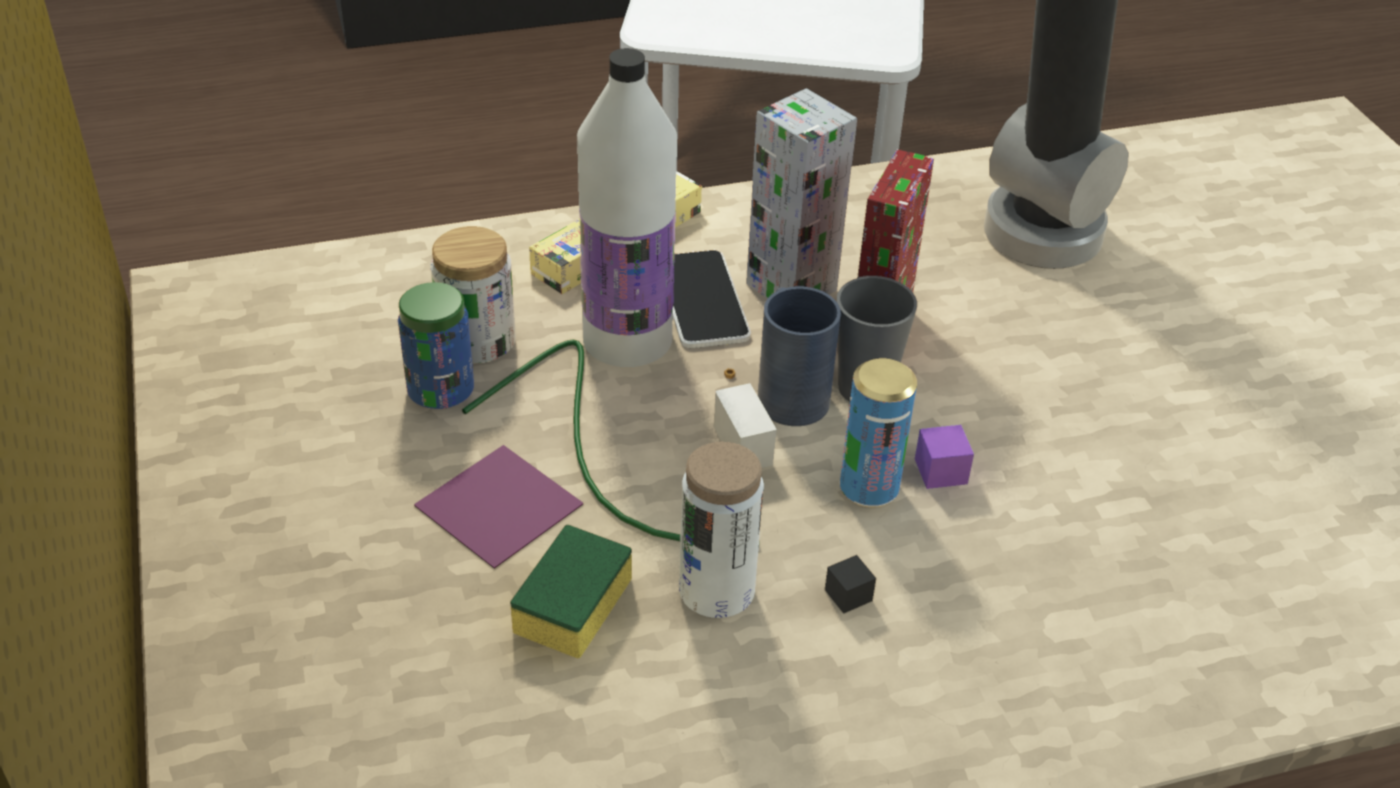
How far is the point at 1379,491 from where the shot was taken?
1.392 metres

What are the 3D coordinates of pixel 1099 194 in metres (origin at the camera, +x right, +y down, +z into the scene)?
(0.410, -0.205, 1.588)

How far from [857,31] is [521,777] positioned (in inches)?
56.81

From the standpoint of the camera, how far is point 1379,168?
5.847ft

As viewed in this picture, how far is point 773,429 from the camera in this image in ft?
4.473

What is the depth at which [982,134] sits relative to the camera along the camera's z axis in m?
2.927

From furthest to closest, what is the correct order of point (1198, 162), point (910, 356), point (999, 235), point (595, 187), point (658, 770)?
point (1198, 162)
point (999, 235)
point (910, 356)
point (595, 187)
point (658, 770)

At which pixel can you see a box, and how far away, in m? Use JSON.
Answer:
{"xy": [799, 194], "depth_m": 1.455}

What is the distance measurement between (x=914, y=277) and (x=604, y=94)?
1.257 ft

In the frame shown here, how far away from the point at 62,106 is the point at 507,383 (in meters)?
0.465

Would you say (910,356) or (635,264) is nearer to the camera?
(635,264)

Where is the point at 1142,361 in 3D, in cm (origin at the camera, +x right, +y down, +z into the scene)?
(43.4, -3.2, 151.6)

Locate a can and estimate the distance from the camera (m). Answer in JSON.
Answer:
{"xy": [877, 432], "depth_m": 1.292}

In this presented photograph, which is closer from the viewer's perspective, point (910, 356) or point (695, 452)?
point (695, 452)

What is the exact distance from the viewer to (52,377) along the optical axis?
43.11 inches

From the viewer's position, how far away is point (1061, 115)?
4.966 feet

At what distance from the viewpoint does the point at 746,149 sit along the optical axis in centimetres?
286.4

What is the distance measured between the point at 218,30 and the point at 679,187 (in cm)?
183.0

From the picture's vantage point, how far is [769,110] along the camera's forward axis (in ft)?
4.755
